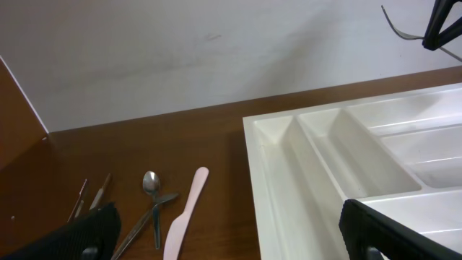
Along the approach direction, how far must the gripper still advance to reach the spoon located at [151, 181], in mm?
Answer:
About 225 mm.
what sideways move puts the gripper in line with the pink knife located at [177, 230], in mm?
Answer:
Left by 70 mm.
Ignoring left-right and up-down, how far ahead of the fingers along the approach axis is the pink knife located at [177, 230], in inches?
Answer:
About 5.6 in.
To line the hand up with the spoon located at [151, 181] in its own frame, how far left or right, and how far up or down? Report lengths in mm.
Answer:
Left by 126 mm and down by 162 mm.
